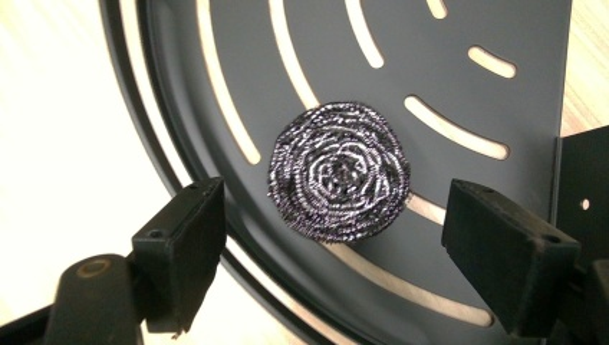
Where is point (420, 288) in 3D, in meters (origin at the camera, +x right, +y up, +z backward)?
(0.057, -0.057, -0.154)

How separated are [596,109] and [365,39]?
11.7 centimetres

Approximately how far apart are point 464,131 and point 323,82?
0.075 metres

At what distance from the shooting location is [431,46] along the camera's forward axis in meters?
0.159

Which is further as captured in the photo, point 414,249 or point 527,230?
point 414,249

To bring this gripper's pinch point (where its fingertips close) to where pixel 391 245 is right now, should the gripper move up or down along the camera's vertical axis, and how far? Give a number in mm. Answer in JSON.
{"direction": "down", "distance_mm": 30}

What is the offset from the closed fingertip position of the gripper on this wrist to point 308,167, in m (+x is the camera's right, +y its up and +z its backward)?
(-0.007, 0.008, -0.012)

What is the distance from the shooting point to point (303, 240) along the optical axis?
0.524ft

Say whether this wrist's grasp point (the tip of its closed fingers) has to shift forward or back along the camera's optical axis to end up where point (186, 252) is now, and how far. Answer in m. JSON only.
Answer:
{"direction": "back", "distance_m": 0.042}

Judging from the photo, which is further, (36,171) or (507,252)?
(36,171)

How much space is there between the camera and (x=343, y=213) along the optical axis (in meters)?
0.121

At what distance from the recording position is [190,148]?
0.543ft

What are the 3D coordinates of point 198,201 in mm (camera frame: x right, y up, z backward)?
(-27, -8, -81)

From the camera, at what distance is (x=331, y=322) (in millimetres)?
157

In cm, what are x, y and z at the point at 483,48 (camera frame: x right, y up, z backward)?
(9.1, 6.3, -15.7)

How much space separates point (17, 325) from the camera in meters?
0.055

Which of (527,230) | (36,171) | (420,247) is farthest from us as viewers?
(36,171)

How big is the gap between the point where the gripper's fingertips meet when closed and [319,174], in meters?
0.012

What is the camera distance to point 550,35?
154 millimetres

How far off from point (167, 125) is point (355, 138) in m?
0.106

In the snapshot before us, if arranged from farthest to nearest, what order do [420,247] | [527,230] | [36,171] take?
[36,171] → [420,247] → [527,230]

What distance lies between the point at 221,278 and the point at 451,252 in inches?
4.57

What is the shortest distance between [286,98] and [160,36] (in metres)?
0.079

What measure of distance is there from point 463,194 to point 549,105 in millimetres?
107

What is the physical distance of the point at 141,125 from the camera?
0.550ft

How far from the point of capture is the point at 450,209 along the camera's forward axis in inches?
3.73
